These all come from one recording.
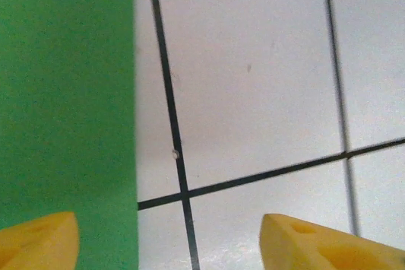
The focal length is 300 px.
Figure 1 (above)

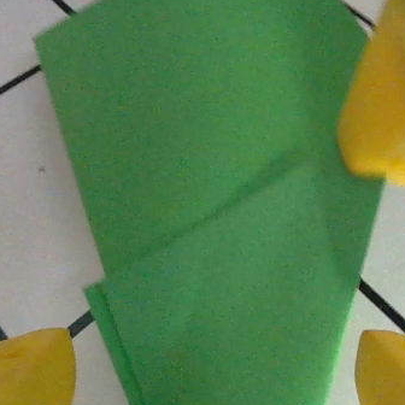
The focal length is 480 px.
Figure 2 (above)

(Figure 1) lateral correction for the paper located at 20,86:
left
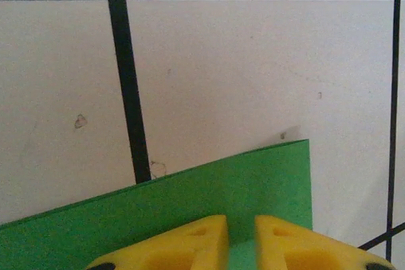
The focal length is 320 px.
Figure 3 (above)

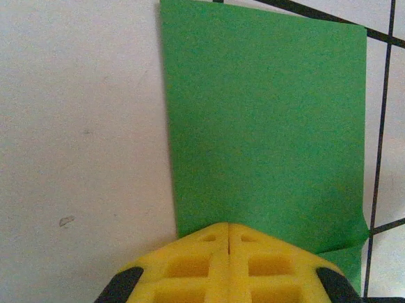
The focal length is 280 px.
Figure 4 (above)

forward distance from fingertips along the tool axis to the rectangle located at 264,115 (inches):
1
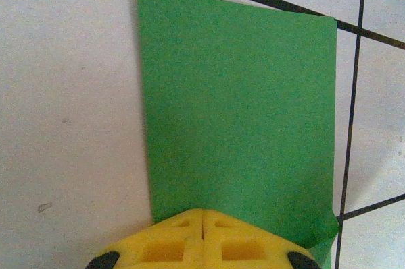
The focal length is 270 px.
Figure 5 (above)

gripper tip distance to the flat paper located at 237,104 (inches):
2
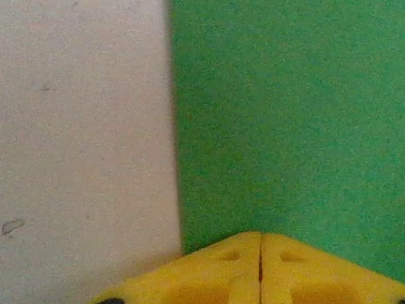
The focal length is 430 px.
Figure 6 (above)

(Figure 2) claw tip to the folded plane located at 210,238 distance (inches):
2
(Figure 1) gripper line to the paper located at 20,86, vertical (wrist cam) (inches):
up by 1
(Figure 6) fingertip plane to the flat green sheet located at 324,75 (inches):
1
